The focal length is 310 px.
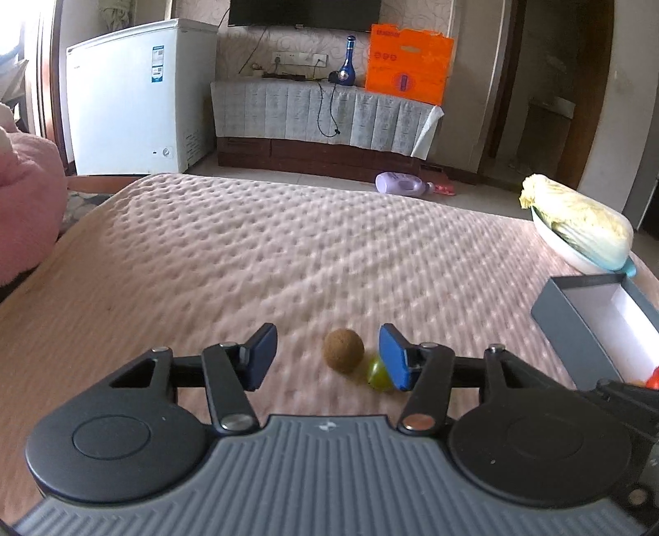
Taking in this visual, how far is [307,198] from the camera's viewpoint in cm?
36.3

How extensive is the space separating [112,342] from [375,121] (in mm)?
1548

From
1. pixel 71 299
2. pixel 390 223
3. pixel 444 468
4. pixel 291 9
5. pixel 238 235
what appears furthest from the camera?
pixel 291 9

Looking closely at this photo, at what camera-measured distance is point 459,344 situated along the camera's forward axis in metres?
0.20

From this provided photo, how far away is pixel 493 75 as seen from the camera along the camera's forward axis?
153.3 centimetres

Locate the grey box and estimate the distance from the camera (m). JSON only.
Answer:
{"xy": [564, 326], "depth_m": 0.191}

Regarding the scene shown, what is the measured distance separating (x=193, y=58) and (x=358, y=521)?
1801 mm

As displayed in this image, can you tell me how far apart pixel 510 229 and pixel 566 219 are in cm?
9.2

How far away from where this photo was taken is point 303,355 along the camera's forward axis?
186 mm

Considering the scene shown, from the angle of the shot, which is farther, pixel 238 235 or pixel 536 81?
pixel 536 81

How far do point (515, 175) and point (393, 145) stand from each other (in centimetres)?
162.4

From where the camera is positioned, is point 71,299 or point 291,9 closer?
point 71,299

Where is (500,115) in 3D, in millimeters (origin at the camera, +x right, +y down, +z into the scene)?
(1834, -1526, 2653)

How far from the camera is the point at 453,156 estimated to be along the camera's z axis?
1893mm

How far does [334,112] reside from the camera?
1.44 m

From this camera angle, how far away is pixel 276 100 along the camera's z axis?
143.2 centimetres

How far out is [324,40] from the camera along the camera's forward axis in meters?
1.55

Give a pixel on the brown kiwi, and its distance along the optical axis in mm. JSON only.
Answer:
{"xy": [343, 351], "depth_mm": 173}

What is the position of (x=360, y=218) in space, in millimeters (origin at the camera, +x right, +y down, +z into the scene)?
(35, -44, 333)
